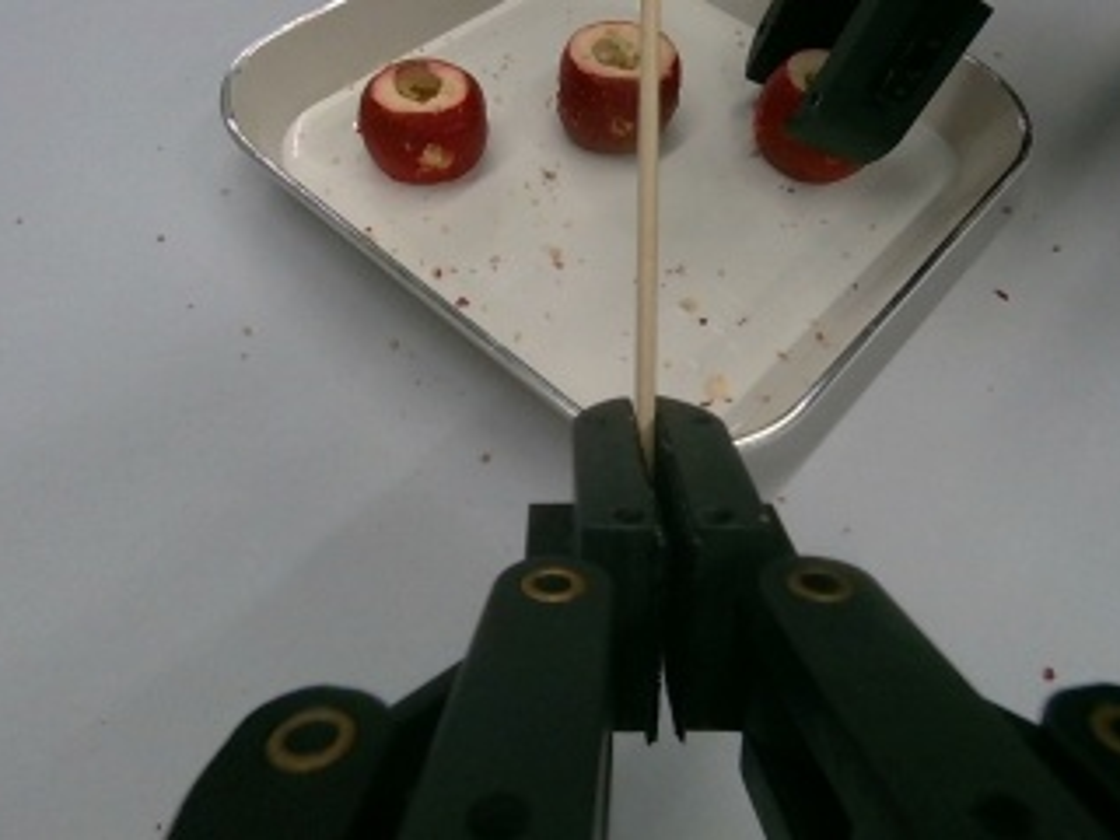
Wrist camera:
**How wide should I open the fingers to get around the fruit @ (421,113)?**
2.7 cm.

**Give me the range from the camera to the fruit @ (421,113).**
16.4 cm.

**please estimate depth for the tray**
17.3 cm.

